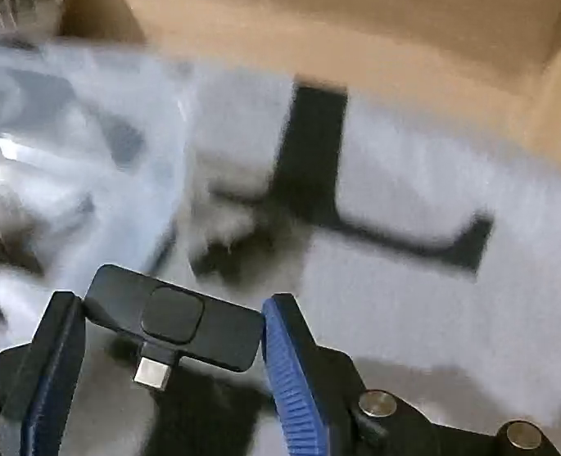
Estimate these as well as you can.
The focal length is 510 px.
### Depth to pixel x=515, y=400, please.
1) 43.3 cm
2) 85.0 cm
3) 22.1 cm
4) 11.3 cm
3) 22.1 cm

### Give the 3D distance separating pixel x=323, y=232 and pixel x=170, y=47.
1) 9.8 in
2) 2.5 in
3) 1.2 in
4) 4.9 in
1) 9.8 in

